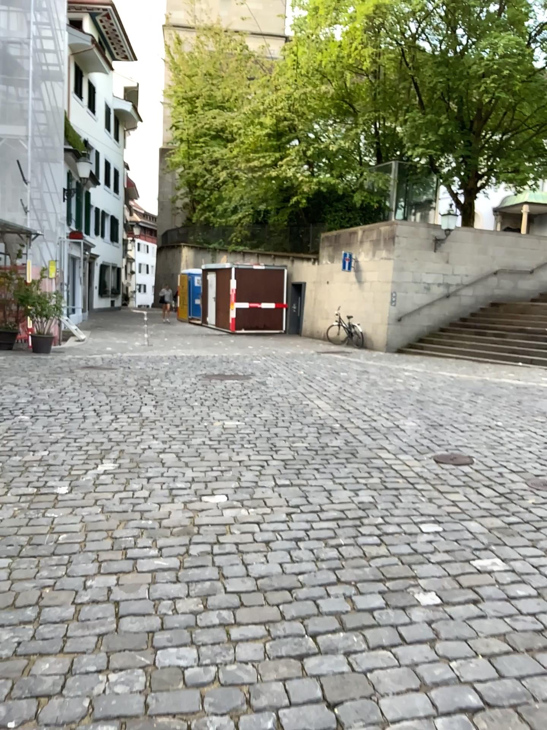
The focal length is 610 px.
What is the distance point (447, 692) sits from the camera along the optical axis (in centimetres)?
202

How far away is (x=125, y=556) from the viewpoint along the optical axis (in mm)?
2984

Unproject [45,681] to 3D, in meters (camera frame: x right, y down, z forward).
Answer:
(-0.77, 1.07, 2.05)

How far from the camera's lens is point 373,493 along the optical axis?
3988 millimetres

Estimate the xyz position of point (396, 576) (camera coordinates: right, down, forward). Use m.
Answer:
(0.56, 0.98, 2.81)

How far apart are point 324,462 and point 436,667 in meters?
2.58

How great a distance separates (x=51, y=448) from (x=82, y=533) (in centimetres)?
178

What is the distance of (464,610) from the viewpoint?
2523 millimetres

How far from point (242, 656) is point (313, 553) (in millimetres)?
917

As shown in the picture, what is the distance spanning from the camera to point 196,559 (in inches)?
117

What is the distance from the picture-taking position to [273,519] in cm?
351

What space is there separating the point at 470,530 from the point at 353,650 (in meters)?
1.38

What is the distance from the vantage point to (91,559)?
295 centimetres

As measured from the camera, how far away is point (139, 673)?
2105 millimetres

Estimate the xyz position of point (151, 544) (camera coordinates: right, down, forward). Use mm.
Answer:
(-632, 928, 3121)

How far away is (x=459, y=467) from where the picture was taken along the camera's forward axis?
181 inches
